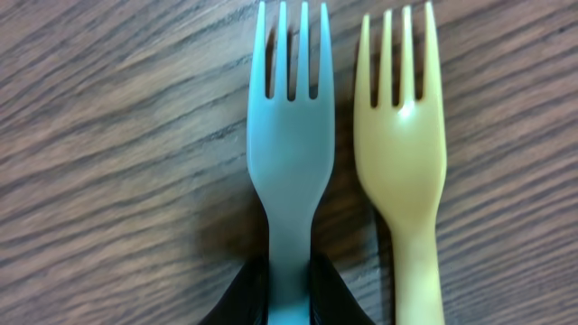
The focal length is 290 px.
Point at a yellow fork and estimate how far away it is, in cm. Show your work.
Position in the image: (398, 131)
Endpoints: (356, 168), (446, 162)
Size in pixels = sqrt((446 - 356)^2 + (168 - 162)^2) = 90 px
True size: about 2.4 cm
Depth = focal length * true size / size in pixels = 290 * 2.4 / 90 = 7.7 cm
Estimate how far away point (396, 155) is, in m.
0.081
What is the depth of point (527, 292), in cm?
9.9
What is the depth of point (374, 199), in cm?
8.5
